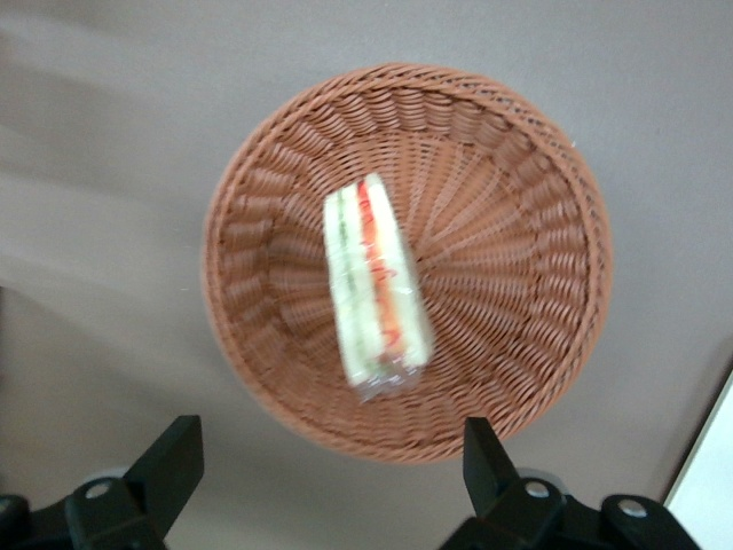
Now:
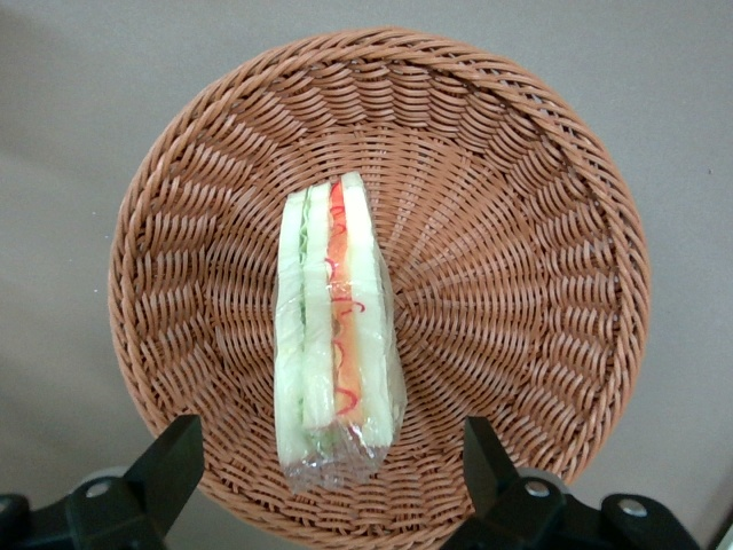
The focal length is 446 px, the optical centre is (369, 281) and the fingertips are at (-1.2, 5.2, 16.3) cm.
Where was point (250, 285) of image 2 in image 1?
[302, 270]
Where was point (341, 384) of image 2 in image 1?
[385, 327]
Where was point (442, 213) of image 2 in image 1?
[445, 195]
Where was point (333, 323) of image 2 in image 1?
[374, 287]
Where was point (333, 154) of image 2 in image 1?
[355, 159]
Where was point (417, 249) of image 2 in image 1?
[429, 225]
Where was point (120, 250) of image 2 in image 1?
[209, 255]
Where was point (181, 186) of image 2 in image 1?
[246, 201]
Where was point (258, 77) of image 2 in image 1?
[295, 114]
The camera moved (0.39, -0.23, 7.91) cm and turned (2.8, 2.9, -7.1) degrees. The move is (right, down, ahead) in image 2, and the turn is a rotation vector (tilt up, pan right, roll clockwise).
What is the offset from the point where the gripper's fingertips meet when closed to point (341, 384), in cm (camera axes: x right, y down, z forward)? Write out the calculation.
In image 1: (385, 327)
Lens distortion: small
Corrected for the turn = (385, 327) rotated by (-2.8, -2.9, 7.1) degrees = (355, 349)
Shift in y = 349 - 384 = -35 px
Pixels from centre = 349 - 281 = 68 px
Depth = (focal length * move down - pixels from centre * move ahead) / shift = (446 * (-0.23) - 68 * 7.91) / (-35) = (-102.58 - 537.88) / (-35) = -640.46 / (-35) = 18.3 cm
Right of the camera = (x - centre x) * depth / focal length = (341 - 369) * 18.3 / 446 = -1.1 cm
Down from the camera = (y - centre y) * depth / focal length = (384 - 281) * 18.3 / 446 = 4.2 cm
From the fingertips = (right, down, depth) - fingertips = (-1.1, 4.2, 18.3) - (-1.2, 5.2, 16.3) = (0.1, -1.0, 2.0) cm
If I closed now, would that point be between the fingertips? no
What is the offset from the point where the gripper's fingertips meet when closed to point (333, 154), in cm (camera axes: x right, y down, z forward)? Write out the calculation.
In image 1: (355, 159)
Lens distortion: small
Corrected for the turn = (355, 159) rotated by (-2.8, -2.9, 7.1) degrees = (346, 180)
Shift in y = 180 - 154 = 26 px
Pixels from centre = 180 - 281 = -101 px
Depth = (focal length * move down - pixels from centre * move ahead) / shift = (446 * (-0.23) - (-101) * 7.91) / 26 = (-102.58 - (-798.91)) / 26 = 696.33 / 26 = 26.8 cm
Right of the camera = (x - centre x) * depth / focal length = (333 - 369) * 26.8 / 446 = -2.2 cm
Down from the camera = (y - centre y) * depth / focal length = (154 - 281) * 26.8 / 446 = -7.6 cm
From the fingertips = (right, down, depth) - fingertips = (-2.2, -7.6, 26.8) - (-1.2, 5.2, 16.3) = (-1.0, -12.8, 10.5) cm
If I closed now, would that point be between the fingertips? no
